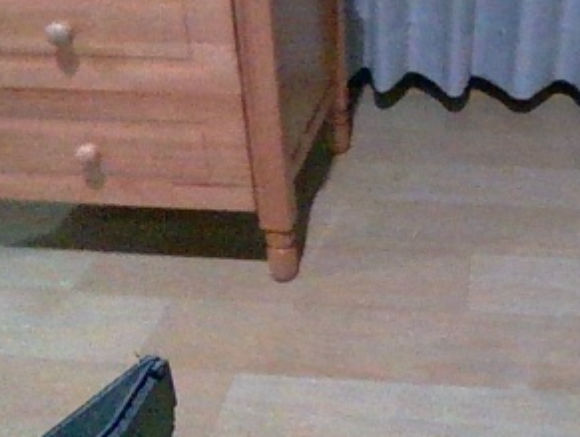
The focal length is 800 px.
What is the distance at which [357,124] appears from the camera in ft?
4.497

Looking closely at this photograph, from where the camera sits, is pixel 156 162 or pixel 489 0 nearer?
pixel 156 162

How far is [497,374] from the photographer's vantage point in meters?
0.851

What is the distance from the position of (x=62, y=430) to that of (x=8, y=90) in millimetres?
891

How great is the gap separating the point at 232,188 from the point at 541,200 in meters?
0.489

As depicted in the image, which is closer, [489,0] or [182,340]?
[182,340]

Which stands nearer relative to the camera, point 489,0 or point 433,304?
point 433,304

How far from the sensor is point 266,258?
1.090 metres

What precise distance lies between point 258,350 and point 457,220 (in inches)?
14.47

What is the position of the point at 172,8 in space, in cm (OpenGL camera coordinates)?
(-11.5, 21.1, -82.7)

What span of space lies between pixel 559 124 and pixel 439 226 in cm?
37.4

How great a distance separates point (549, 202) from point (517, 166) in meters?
0.111

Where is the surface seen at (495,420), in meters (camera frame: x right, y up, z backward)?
(0.210, -0.207, -0.794)

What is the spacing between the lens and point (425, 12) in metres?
1.222

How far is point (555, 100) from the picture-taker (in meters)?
1.395

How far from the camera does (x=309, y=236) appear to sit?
3.654ft

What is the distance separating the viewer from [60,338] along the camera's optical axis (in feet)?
3.218

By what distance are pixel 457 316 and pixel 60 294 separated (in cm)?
49.5

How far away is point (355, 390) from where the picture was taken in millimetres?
853

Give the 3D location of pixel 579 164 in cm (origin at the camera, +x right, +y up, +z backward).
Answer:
(46.2, 8.6, -121.9)

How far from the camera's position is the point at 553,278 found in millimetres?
986
